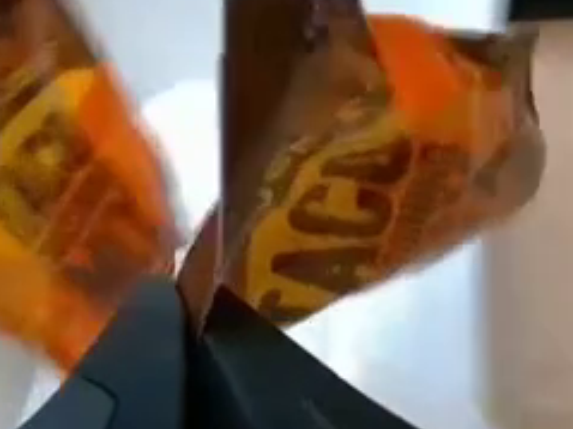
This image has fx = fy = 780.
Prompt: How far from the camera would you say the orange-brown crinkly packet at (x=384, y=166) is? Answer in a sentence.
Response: The orange-brown crinkly packet at (x=384, y=166) has a depth from the camera of 10.5 centimetres.

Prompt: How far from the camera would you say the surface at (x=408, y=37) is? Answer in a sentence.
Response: The surface at (x=408, y=37) has a depth from the camera of 10.6 centimetres.

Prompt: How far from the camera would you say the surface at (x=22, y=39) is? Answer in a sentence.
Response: The surface at (x=22, y=39) has a depth from the camera of 17.4 centimetres.

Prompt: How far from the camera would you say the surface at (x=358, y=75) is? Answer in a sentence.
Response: The surface at (x=358, y=75) has a depth from the camera of 10.0 centimetres.

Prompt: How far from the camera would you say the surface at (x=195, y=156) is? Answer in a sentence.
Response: The surface at (x=195, y=156) has a depth from the camera of 28.3 centimetres.

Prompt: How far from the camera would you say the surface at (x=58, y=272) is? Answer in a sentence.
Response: The surface at (x=58, y=272) has a depth from the camera of 18.8 centimetres.

